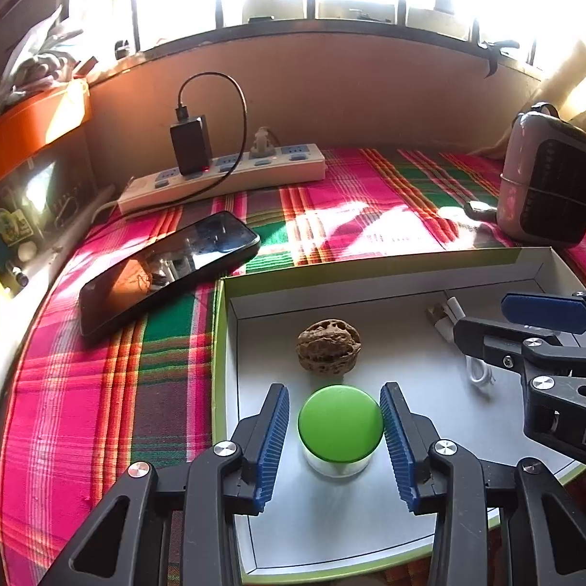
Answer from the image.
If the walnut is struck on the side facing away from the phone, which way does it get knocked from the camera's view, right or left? left
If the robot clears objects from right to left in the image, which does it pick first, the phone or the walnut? the walnut
